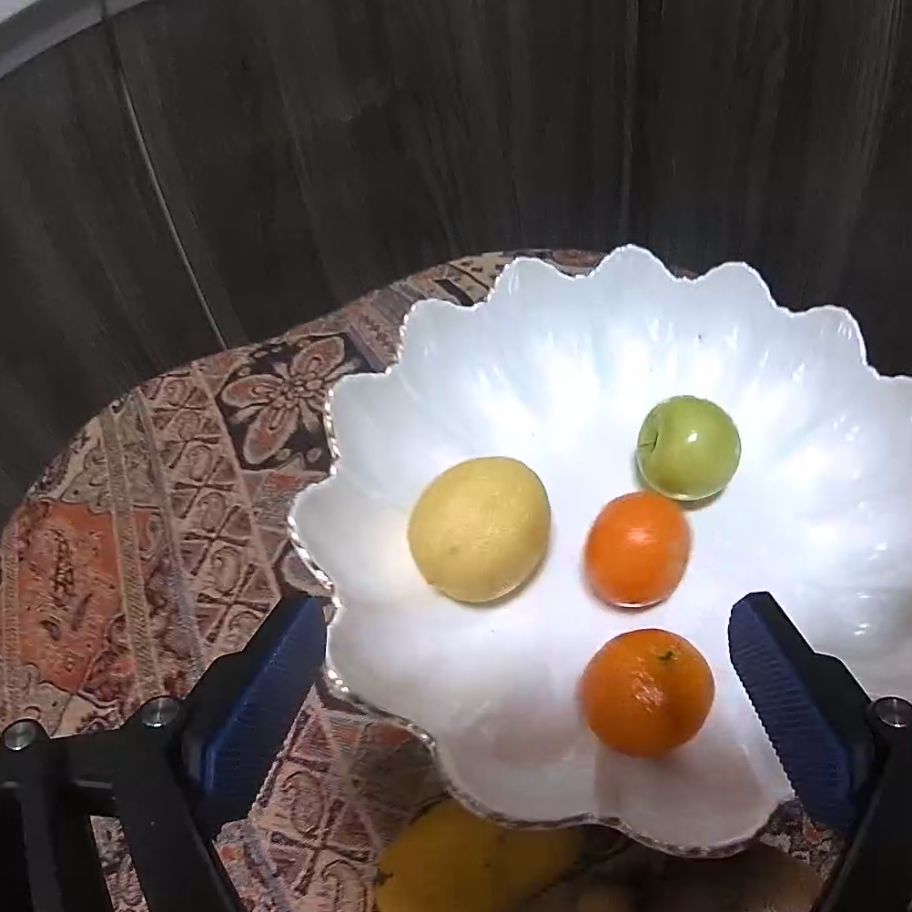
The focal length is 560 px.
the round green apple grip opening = 47 mm.
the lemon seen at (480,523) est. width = 57 mm.
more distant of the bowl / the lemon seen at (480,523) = The bowl.
